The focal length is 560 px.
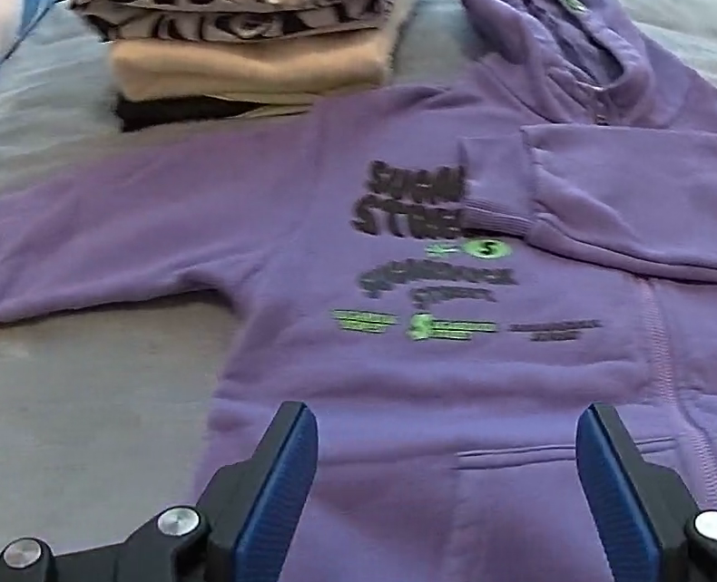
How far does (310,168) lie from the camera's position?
0.409m

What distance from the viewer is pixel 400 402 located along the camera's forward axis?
0.911ft

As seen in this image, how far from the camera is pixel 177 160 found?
17.62 inches

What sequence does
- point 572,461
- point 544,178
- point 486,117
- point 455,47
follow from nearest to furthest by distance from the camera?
point 572,461, point 544,178, point 486,117, point 455,47

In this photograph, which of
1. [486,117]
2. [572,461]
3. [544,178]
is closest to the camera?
[572,461]

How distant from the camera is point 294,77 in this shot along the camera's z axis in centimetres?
45.4

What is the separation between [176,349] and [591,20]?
0.474 metres

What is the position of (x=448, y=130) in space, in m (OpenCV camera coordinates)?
(0.068, -0.124, 0.421)

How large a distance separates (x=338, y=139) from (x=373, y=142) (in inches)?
1.11

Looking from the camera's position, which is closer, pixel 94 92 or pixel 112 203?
pixel 112 203

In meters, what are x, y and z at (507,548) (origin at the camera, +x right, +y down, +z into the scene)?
(0.059, 0.108, 0.210)

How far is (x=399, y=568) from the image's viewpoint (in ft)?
0.720

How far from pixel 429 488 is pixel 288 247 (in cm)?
18.1

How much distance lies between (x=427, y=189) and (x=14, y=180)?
40.9 centimetres

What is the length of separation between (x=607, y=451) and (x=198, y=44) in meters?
0.469

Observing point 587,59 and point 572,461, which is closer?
point 572,461

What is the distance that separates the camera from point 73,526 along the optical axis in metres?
0.257

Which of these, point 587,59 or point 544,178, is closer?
point 544,178

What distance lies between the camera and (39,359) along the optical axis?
332mm

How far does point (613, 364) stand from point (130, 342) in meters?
0.286

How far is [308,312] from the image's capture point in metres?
0.317

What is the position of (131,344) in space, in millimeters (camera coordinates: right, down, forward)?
(-143, 34, 331)

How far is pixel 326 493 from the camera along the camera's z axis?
0.245 metres
